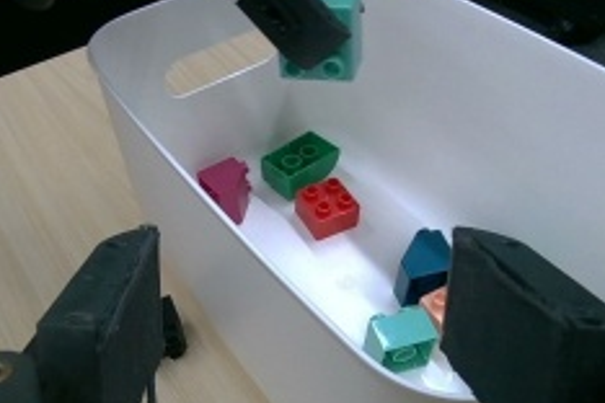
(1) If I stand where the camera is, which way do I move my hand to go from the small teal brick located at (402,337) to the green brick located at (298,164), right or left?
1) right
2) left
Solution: 2
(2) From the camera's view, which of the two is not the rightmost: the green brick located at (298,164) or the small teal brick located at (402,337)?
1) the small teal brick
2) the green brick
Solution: 2
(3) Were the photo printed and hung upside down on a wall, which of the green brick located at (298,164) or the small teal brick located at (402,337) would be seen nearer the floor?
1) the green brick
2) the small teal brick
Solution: 1
